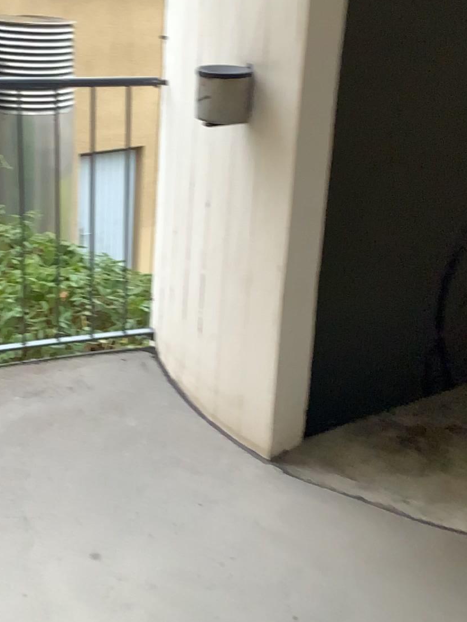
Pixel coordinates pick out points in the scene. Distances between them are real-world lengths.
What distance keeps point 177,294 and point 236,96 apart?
0.82 meters

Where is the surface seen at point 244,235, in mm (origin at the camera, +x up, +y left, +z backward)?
(221, -32, -2608)

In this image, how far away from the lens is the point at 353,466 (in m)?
2.78

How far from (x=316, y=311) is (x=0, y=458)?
251 centimetres

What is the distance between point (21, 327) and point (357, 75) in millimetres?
2393

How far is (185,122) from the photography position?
2.85 metres

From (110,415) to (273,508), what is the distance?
2.17 feet

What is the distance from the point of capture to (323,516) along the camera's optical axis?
100 inches

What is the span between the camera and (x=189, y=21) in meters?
2.71

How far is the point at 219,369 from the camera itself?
285 centimetres

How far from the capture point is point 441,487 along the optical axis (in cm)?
273

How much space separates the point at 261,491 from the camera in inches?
103

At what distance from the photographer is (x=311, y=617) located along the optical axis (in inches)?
85.0

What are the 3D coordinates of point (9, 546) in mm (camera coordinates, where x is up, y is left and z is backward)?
(-586, 563, -2279)

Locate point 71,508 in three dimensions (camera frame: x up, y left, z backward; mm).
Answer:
(-529, 436, -2450)

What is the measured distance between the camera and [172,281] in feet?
10.0
